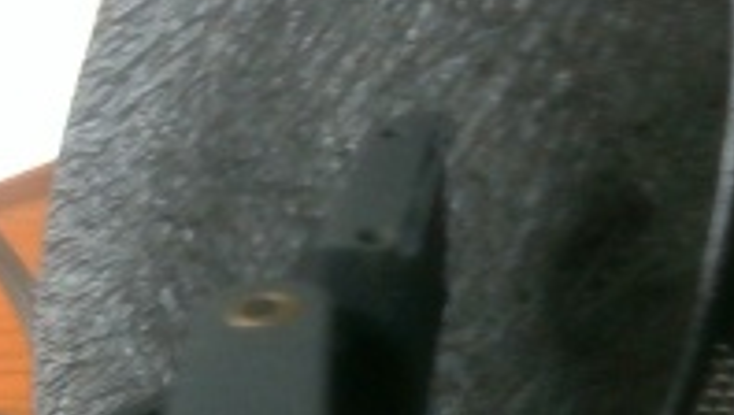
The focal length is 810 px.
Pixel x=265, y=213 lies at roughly 0.18 m from the camera.
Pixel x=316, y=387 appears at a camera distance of 0.06 m.
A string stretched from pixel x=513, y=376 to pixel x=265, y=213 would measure 0.08 m.
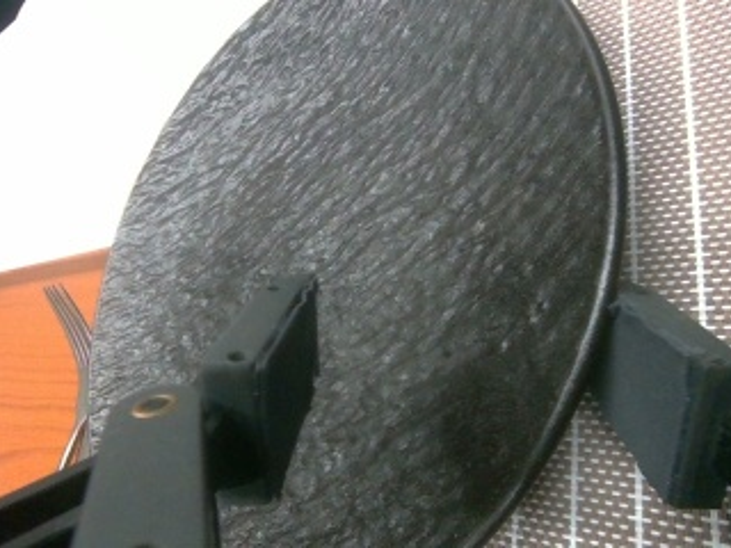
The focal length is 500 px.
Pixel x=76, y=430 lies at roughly 0.24 m from the camera.
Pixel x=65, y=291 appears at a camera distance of 0.30 m.
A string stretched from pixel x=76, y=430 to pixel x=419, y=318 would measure 0.19 m.
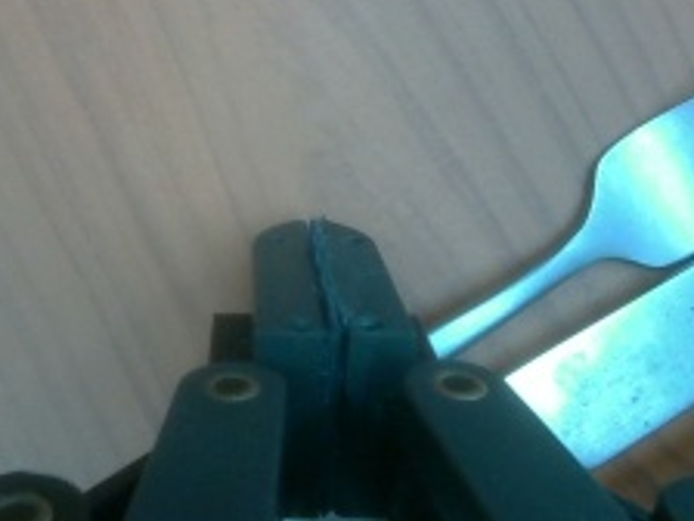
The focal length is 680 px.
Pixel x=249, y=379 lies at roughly 0.07 m from the camera.
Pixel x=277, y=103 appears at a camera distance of 0.11 m.
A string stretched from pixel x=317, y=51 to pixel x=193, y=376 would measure 0.06 m.
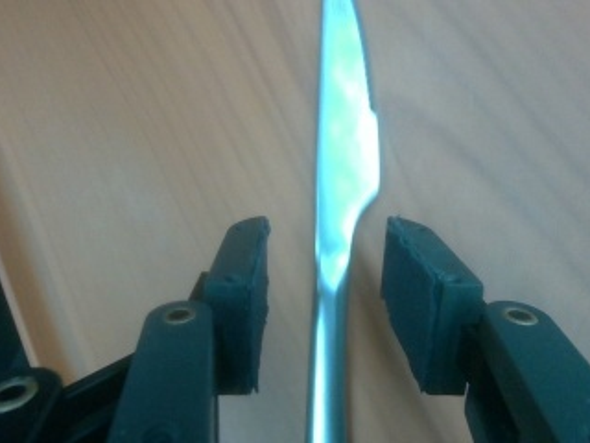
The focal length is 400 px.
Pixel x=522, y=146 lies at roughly 0.13 m from the camera.
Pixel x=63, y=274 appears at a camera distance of 0.15 m.
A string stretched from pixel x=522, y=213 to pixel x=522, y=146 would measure 0.02 m.
